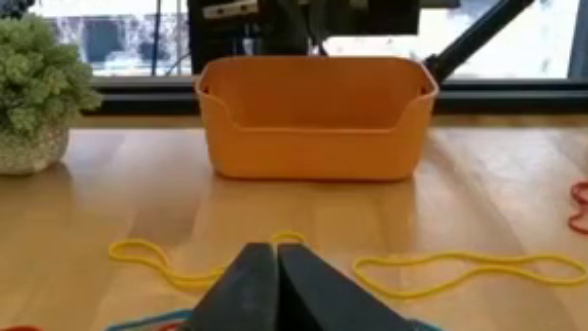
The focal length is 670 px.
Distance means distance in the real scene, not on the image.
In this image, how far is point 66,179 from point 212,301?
53.3 cm

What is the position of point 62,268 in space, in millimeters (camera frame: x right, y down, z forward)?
(-160, 71, 442)

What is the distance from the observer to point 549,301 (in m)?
0.429

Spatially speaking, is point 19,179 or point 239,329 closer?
point 239,329

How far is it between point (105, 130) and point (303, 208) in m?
0.270

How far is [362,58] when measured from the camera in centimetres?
66.5

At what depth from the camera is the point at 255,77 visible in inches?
26.37

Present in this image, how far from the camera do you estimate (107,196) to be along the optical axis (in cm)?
54.9

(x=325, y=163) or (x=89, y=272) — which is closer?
(x=89, y=272)

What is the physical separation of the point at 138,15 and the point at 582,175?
1.069 m

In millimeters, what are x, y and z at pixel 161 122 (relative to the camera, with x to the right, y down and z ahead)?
(-148, -48, 725)

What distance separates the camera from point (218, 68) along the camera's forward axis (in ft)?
2.156

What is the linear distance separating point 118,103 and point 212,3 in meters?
0.239

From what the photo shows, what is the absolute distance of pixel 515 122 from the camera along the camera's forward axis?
0.738 meters

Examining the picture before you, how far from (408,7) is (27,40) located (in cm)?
32.2

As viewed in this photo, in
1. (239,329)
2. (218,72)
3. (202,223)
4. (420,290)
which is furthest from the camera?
(218,72)

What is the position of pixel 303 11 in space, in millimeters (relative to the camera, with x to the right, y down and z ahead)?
(6, -128, 559)

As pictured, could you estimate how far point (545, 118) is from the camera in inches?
29.65

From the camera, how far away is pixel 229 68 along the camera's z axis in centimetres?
66.3

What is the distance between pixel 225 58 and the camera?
25.78 inches

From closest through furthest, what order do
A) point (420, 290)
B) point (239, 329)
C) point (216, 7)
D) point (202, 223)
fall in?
point (239, 329)
point (420, 290)
point (202, 223)
point (216, 7)

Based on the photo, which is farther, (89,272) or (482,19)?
(482,19)

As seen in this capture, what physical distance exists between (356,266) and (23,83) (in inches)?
11.80
